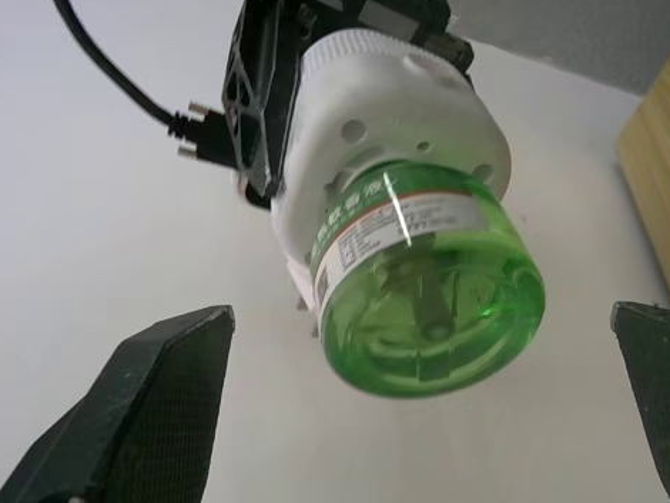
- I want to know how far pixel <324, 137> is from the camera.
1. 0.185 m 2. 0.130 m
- 2.
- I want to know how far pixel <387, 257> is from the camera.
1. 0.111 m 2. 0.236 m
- 1.
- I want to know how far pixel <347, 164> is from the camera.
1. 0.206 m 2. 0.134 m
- 2.
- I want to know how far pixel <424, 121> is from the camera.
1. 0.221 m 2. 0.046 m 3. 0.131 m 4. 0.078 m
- 3.
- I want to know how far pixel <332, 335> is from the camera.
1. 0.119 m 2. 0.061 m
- 1.
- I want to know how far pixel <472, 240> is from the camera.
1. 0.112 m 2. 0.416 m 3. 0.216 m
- 1.
